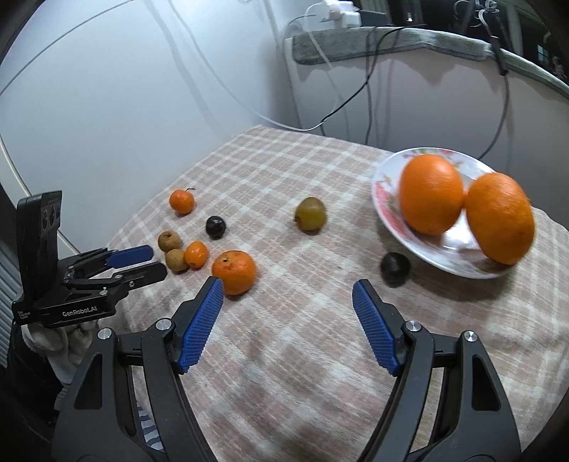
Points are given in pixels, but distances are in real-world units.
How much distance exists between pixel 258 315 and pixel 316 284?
0.05 metres

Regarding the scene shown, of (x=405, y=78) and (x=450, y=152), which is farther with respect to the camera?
(x=405, y=78)

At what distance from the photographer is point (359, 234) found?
20.1cm

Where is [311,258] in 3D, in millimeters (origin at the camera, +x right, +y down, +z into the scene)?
(23, 31, 196)

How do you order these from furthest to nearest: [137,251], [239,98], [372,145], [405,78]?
[372,145], [239,98], [405,78], [137,251]

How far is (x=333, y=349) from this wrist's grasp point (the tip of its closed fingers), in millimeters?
61

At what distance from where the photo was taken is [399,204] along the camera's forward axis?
0.17 m

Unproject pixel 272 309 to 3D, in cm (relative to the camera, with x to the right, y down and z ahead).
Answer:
(-1.1, 6.9, 16.8)

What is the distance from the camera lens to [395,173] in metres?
0.21

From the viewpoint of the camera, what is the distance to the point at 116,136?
267 mm

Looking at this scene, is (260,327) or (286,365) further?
(260,327)

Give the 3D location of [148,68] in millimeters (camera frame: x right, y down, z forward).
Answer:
(-240, -271, 252)

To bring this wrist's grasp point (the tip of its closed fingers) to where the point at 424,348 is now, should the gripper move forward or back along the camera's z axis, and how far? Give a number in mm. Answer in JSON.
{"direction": "back", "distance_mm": 75}

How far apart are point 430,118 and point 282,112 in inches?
14.43

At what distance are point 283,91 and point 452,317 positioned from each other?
0.58 m

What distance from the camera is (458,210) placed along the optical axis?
0.451 feet

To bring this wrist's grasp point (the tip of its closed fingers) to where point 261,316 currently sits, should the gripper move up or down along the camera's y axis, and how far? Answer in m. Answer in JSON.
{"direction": "down", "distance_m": 0.038}

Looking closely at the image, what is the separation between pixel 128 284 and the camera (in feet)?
0.46

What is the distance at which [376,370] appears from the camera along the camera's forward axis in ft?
0.38

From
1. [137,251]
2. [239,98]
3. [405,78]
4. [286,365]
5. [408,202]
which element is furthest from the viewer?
[239,98]

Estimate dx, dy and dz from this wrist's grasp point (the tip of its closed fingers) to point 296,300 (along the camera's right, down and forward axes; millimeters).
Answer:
(7, 25, 40)

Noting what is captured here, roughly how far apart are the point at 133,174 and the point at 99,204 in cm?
8.6

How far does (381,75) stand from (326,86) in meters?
0.14

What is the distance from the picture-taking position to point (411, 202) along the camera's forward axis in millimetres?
153

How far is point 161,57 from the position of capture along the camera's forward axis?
0.840ft

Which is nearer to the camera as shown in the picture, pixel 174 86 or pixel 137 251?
pixel 137 251

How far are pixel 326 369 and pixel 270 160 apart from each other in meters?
0.29
